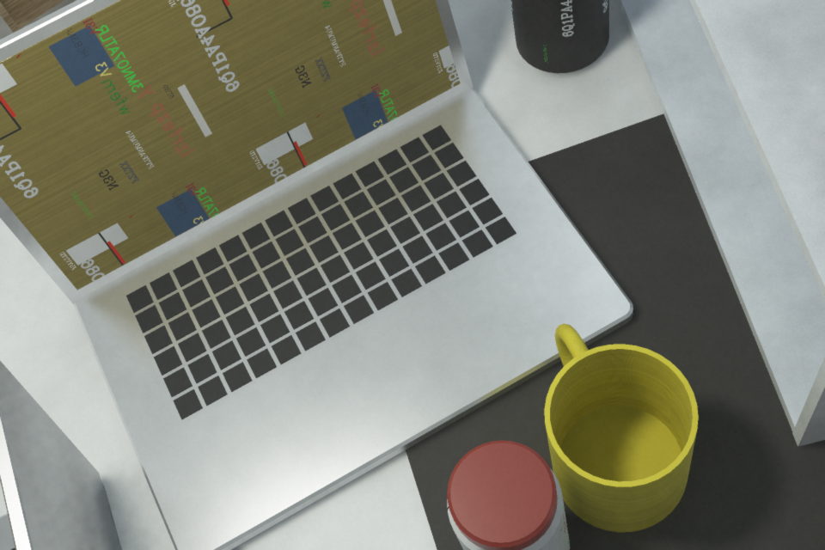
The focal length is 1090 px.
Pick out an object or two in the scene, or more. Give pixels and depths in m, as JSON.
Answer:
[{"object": "jar", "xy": [506, 500], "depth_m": 0.562}]

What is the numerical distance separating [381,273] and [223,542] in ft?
0.688

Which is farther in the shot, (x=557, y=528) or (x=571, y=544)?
(x=571, y=544)

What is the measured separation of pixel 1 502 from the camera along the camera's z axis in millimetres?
749

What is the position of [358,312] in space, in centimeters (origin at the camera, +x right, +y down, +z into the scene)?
(-3.7, 2.6, 75.4)

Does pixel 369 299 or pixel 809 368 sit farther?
pixel 369 299

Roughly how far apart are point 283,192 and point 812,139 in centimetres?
38.5

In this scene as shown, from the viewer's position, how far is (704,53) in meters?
0.811

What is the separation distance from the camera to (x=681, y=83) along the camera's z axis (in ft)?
2.632

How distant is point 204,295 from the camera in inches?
30.76

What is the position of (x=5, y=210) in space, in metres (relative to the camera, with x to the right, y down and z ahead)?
(-0.269, -0.042, 0.723)

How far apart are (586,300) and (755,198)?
0.139m

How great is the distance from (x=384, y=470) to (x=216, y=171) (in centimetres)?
24.3

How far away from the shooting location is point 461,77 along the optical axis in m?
0.819

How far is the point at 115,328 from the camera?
782mm

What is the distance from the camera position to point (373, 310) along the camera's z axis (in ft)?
2.475

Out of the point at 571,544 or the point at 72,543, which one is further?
the point at 571,544

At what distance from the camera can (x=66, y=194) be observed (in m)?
0.735
